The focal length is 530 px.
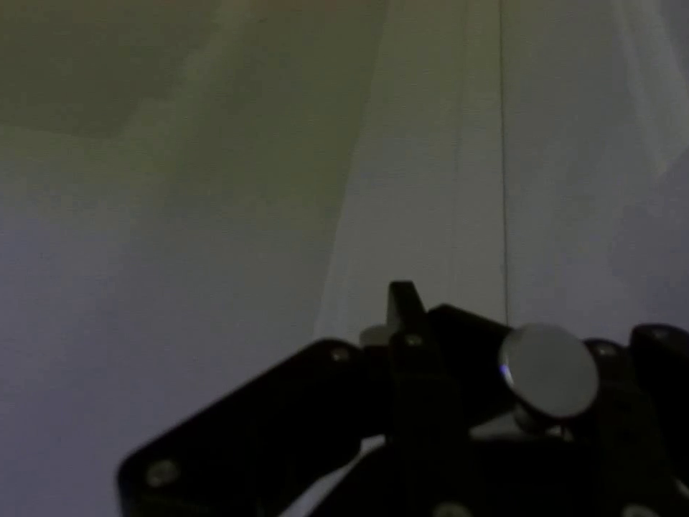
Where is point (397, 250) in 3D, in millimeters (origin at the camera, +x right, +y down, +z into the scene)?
(33, -5, 326)

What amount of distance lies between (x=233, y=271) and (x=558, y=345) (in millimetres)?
250

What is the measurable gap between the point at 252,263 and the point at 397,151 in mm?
132

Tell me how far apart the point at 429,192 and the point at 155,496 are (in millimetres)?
299

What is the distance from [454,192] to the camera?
1.165 feet

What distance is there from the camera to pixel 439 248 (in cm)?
32.7

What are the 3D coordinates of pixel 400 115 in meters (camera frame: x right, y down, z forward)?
(0.042, -0.108, 0.403)

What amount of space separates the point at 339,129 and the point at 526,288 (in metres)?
0.186

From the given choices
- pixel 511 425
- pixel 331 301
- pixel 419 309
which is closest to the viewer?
pixel 511 425

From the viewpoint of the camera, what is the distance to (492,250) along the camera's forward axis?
0.328 meters

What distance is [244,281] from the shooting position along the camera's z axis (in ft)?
1.082

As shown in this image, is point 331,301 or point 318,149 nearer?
point 331,301

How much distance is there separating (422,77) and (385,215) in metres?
0.154

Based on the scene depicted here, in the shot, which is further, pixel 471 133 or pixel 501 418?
pixel 471 133

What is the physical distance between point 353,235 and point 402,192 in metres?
0.049

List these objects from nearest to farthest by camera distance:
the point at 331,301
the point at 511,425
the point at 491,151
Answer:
the point at 511,425, the point at 331,301, the point at 491,151

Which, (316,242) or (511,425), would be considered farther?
(316,242)

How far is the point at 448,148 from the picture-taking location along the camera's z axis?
0.380 metres

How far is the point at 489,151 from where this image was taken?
1.247ft

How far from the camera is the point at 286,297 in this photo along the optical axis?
32.3 cm

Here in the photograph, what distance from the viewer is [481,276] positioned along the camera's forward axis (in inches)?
12.43

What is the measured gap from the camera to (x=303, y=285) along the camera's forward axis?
32.9 cm

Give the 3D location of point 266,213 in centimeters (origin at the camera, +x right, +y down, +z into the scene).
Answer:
(-5.4, -3.1, 35.9)
